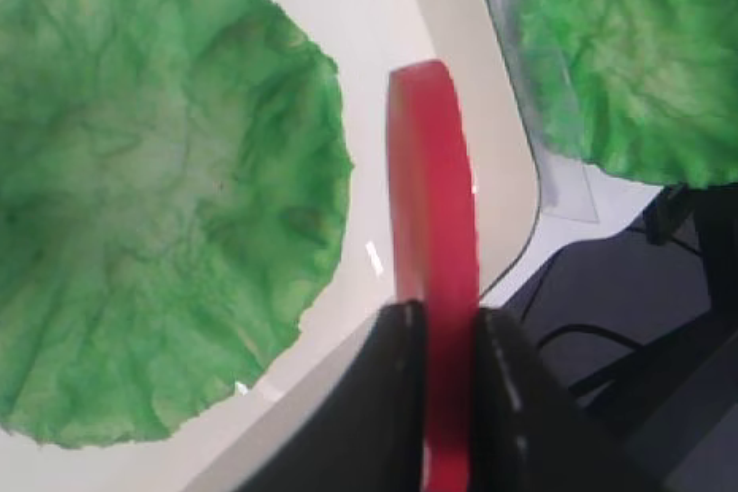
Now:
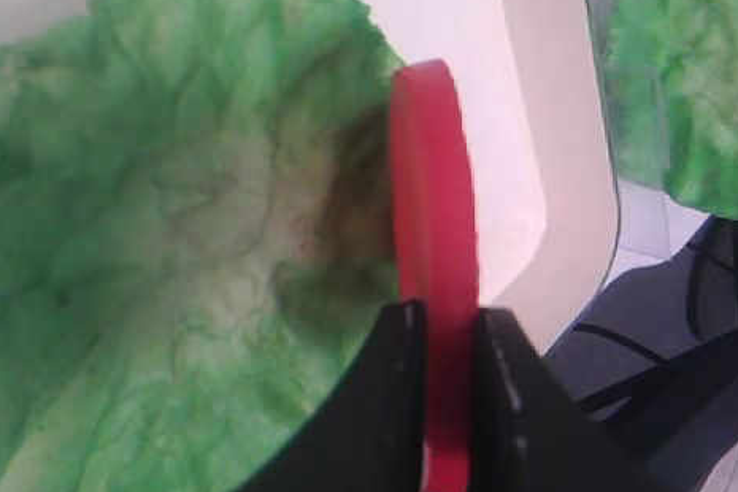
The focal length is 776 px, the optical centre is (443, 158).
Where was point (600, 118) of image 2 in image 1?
[509, 89]
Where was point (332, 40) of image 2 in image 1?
[235, 14]
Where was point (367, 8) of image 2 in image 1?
out of view
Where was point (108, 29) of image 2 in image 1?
[38, 1]
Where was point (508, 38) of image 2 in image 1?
[423, 23]
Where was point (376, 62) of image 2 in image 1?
[281, 34]
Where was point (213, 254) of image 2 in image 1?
[140, 189]
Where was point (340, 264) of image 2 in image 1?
[259, 205]
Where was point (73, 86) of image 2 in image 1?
[11, 45]
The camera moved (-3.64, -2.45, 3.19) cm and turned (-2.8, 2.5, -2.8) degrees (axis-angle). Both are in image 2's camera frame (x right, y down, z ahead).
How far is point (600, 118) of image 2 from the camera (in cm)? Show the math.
Same point in image 1: (509, 89)
Lens distortion: small
Corrected for the turn = (509, 89) rotated by (2.8, -2.5, 2.8) degrees = (479, 53)
Shift in x = 479 - 600 = -121 px
Pixels from centre = 479 - 443 = 36 px
Depth = (focal length * move right - pixels from centre * move ahead) / shift = (776 * (-3.64) - 36 * 3.19) / (-121) = (-2824.64 - 114.84) / (-121) = -2939.48 / (-121) = 24.3 cm
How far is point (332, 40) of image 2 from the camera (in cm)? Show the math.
Same point in image 1: (235, 14)
Lens distortion: small
Corrected for the turn = (235, 14) rotated by (2.8, -2.5, 2.8) degrees = (204, -39)
Shift in x = 204 - 332 = -128 px
Pixels from centre = 204 - 443 = -239 px
Depth = (focal length * move right - pixels from centre * move ahead) / shift = (776 * (-3.64) - (-239) * 3.19) / (-128) = (-2824.64 - (-762.41)) / (-128) = -2062.23 / (-128) = 16.1 cm
